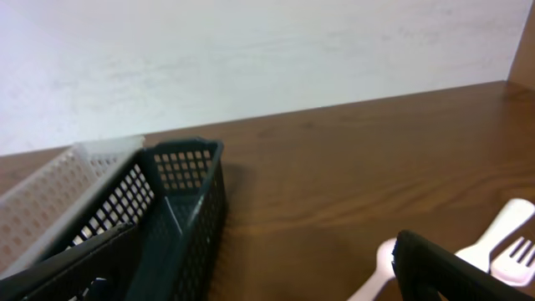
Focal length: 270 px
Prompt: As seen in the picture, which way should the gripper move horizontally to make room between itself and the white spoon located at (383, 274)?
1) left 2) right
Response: 1

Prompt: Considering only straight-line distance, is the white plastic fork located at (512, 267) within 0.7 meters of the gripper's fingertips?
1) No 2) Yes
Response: 2

